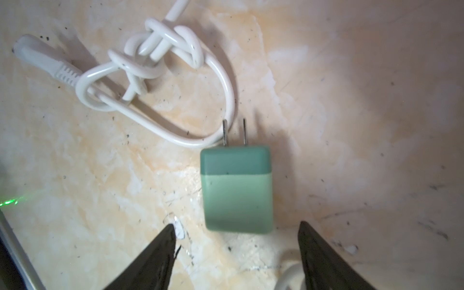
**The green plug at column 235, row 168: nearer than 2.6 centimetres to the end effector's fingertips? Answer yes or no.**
no

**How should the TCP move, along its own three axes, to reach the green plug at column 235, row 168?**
0.2 centimetres to the right, 3.4 centimetres up, 1.3 centimetres forward

